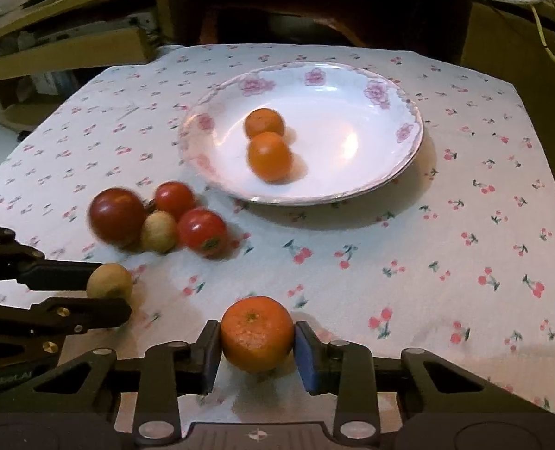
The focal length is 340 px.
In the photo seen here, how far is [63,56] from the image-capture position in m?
0.464

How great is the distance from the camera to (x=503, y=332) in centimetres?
15.8

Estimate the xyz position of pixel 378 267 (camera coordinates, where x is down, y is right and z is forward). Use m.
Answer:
(0.024, 0.060, 0.196)

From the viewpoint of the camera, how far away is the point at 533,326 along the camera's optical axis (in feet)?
0.510

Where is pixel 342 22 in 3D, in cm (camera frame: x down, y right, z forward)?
(-26.8, 8.8, 39.1)

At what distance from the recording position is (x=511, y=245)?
0.192 metres

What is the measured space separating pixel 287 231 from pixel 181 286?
76mm

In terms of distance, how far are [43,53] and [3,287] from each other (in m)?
0.507

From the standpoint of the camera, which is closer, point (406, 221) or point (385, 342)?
point (385, 342)

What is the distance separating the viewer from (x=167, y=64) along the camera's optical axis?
0.399 meters

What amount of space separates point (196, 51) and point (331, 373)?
44.8cm

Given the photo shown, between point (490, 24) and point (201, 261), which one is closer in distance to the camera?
point (201, 261)

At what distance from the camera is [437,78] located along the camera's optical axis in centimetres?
32.3

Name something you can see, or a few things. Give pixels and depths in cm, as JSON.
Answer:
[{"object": "large dark red tomato", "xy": [116, 215], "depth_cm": 20.2}, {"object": "white floral plate", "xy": [396, 105], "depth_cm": 25.3}, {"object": "small tan-brown fruit", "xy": [109, 281], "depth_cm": 17.5}, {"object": "cherry-print cloth", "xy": [465, 221], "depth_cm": 20.9}, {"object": "tangerine", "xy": [257, 331], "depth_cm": 12.8}]

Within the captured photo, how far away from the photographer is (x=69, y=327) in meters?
0.140

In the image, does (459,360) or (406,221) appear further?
(406,221)

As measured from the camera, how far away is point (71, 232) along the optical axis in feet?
0.780
